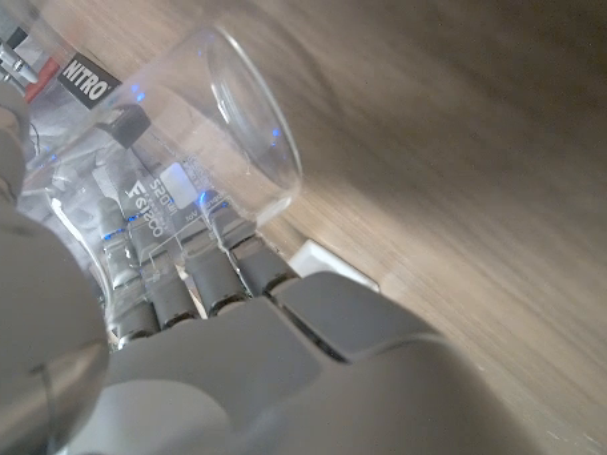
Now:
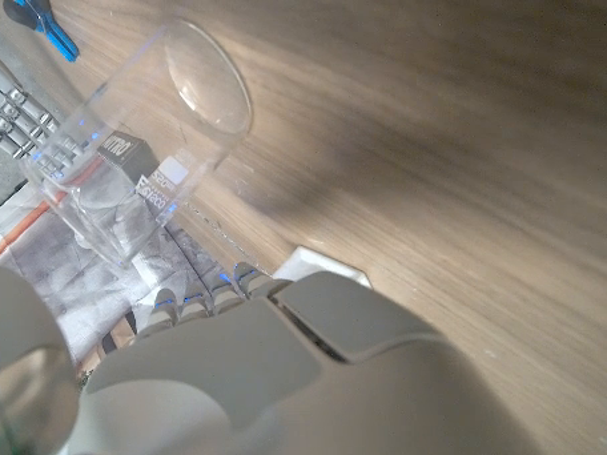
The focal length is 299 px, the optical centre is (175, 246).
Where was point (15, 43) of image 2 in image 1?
out of view
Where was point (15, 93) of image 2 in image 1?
out of view
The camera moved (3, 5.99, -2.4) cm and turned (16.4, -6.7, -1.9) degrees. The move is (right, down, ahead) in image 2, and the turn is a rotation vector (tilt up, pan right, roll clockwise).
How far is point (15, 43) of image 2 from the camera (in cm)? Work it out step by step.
Match in image 1: out of view, so can't triangulate
Depth ≈ 61.8 cm
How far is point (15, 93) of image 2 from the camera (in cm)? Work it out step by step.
Match in image 1: out of view, so can't triangulate
Depth ≈ 39.4 cm
